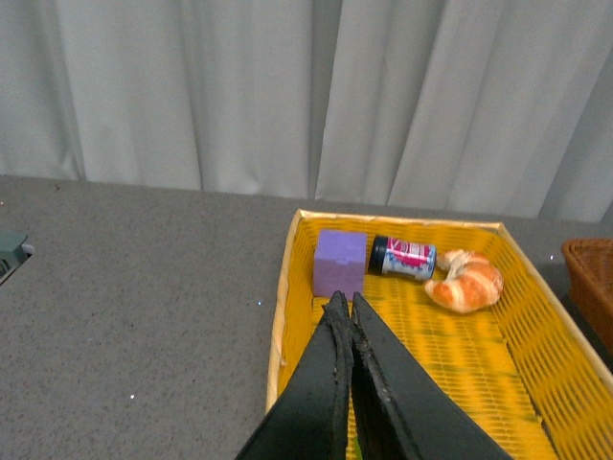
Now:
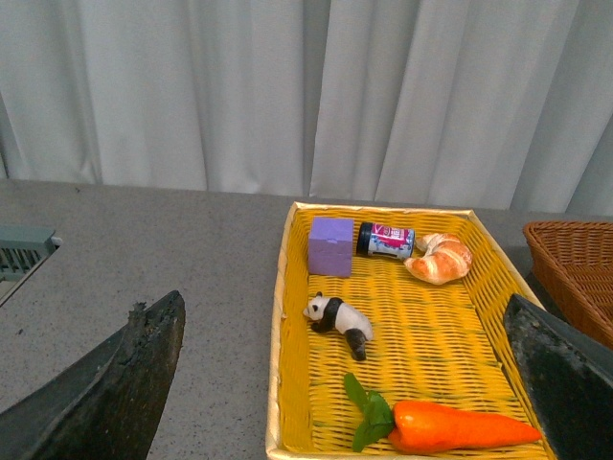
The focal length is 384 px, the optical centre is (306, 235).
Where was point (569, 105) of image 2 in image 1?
out of view
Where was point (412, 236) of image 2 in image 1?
[433, 254]
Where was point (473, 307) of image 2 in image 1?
[504, 341]
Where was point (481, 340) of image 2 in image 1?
[515, 385]
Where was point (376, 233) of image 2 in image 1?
[392, 249]
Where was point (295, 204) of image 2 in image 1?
[299, 212]
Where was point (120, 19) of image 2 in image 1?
out of view
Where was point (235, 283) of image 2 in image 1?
[228, 305]
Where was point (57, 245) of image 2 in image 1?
[29, 254]
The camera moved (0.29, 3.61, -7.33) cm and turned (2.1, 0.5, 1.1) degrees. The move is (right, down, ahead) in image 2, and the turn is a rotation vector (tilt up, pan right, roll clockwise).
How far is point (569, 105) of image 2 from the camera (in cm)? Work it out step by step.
Same point in image 1: out of view, so can't triangulate
Depth: about 65.4 cm
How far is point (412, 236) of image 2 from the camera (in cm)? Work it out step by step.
Same point in image 1: (433, 254)
Lens distortion: small
Without the rotation = (433, 254) rotated by (-2.1, -0.5, -1.1) degrees = (430, 266)
Disparity in y = 266 - 236 = 30 px
Pixels from centre = 266 - 235 = 31 px
Depth = (focal length * move down - pixels from centre * move ahead) / disparity = (384 * 3.61 - 31 * (-7.33)) / 30 = (1386.24 - (-227.23)) / 30 = 1613.47 / 30 = 53.8 cm
